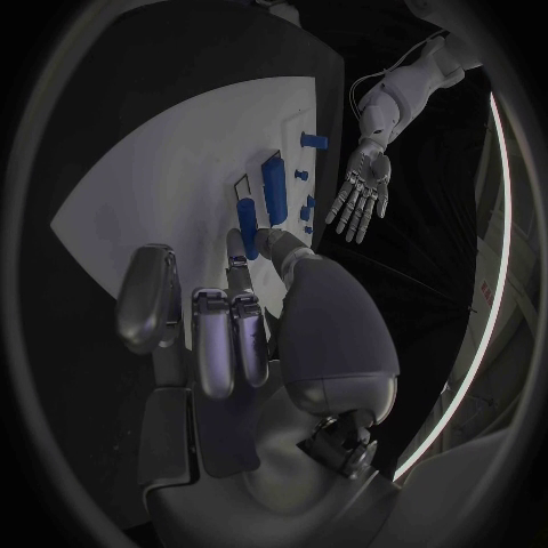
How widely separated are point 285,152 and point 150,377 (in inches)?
10.74

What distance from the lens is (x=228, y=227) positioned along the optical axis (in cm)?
15.4

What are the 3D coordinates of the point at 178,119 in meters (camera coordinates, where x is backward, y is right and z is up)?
(-0.075, -0.064, 0.087)

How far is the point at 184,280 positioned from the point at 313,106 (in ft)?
1.10

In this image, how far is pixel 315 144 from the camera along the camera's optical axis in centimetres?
20.7

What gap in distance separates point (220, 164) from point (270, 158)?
0.06m

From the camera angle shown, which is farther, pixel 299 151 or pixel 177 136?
pixel 299 151

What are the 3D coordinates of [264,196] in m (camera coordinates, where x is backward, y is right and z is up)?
(-0.165, -0.007, 0.069)

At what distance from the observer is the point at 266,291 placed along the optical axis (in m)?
0.26

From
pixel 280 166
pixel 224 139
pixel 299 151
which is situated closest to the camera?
pixel 224 139

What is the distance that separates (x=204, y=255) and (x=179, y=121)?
9.4cm

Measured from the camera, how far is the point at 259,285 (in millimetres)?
229

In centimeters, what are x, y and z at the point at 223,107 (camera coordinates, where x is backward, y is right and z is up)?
(-9.9, -4.1, 11.5)

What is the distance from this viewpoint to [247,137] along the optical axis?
133 millimetres

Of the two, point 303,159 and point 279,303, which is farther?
point 279,303

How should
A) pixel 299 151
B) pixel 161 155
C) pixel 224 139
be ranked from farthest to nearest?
pixel 299 151 → pixel 224 139 → pixel 161 155

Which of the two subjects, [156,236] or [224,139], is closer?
[156,236]

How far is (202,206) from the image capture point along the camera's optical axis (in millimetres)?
119

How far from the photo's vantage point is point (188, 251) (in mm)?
120

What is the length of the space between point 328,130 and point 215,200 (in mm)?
410

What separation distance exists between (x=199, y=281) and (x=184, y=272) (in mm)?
20

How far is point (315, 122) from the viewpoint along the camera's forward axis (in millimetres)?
258

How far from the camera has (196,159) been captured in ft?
0.33
